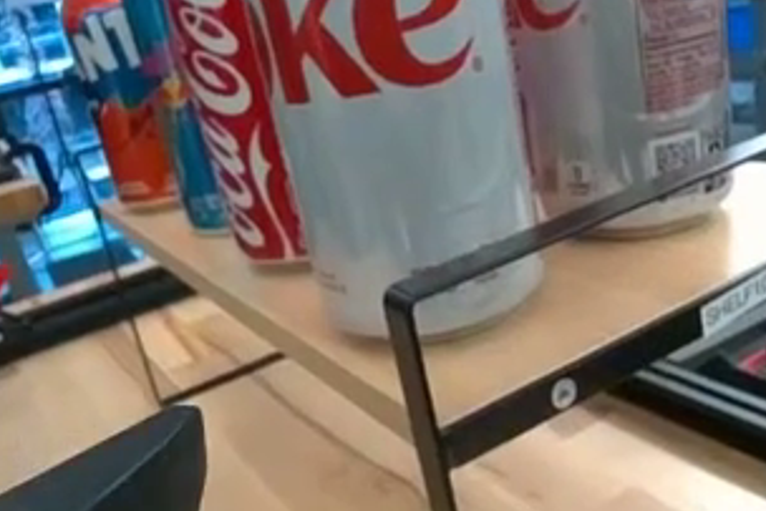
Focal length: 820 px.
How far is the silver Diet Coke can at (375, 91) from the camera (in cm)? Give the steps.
Real size: about 6.5 cm
Edge pixels: (274, 109), (512, 68)
Apparent size = sqrt((512 - 274)^2 + (109 - 68)^2) = 242 px
Distance from the camera = focal length * real size / apparent size = 820 * 6.5 / 242 = 22.0 cm
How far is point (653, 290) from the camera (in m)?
0.22
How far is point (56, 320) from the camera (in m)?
0.73
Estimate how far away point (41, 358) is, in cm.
69.4
